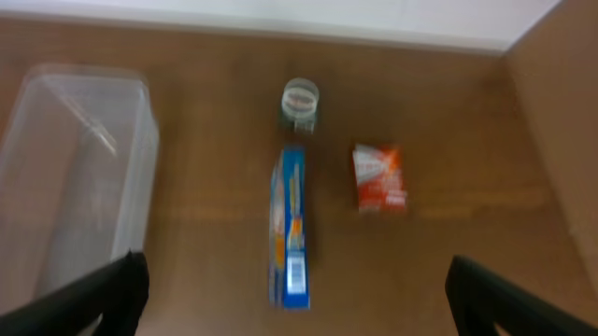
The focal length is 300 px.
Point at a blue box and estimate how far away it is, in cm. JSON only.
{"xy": [287, 278], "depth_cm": 30.4}
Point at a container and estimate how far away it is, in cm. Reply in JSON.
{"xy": [79, 150], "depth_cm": 41.6}
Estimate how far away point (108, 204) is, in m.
0.400
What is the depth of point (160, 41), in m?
0.496
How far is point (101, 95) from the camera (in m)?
0.366
